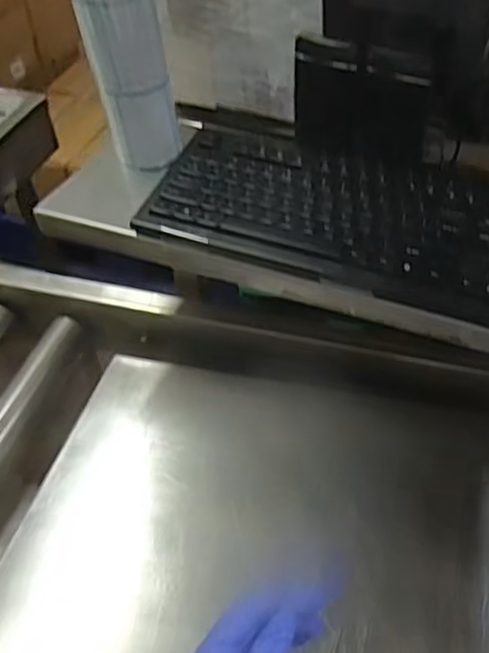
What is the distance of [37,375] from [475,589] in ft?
1.87

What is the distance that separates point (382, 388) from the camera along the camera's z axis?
721mm

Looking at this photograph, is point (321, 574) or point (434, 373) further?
point (434, 373)

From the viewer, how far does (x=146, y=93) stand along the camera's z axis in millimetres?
671

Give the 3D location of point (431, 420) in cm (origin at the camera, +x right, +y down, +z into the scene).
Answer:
(21.4, 10.7, 68.7)

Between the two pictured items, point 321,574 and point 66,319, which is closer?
point 321,574

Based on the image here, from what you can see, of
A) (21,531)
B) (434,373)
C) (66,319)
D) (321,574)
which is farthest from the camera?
(66,319)

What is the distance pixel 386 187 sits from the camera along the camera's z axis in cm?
59.6

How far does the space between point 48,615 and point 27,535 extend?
8.2 cm

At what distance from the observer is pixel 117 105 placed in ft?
2.18

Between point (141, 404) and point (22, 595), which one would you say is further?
point (141, 404)

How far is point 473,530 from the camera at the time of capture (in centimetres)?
59.3

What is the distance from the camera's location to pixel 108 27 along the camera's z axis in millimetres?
634

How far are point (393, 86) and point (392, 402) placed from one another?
321mm

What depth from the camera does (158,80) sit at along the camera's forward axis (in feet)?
2.21

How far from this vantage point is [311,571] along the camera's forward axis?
588mm

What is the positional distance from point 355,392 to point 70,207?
1.161ft

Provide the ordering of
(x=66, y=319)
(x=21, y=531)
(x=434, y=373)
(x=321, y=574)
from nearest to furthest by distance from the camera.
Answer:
(x=321, y=574) < (x=21, y=531) < (x=434, y=373) < (x=66, y=319)

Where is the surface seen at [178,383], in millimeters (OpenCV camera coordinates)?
(-74, 71, 757)

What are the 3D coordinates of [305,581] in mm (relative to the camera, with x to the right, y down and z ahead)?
(59, 248, 579)

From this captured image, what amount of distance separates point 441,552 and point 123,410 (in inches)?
15.24

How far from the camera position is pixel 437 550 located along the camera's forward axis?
22.96 inches

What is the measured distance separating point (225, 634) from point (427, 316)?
0.994ft
